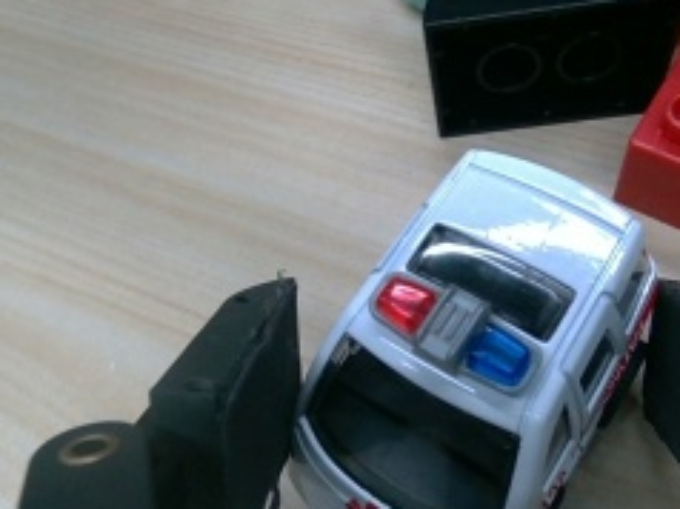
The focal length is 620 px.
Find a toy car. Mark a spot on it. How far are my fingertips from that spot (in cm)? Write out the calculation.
Where the fingertips would meet: pixel (470, 319), depth ≈ 11.2 cm
Toy car: pixel (478, 361), depth ≈ 8.8 cm
Forward = object depth - fingertip depth = 8.8 - 11.2 = -2.4 cm
Right of the fingertips ≈ -0.1 cm
Down from the fingertips ≈ 0.5 cm
Straight-line distance = sqrt(forward^2 + right^2 + down^2) = sqrt((-2.4)^2 + (-0.1)^2 + 0.5^2) = 2.5 cm
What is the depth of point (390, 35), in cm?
15.5
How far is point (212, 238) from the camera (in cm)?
13.6
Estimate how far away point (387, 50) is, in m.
0.154
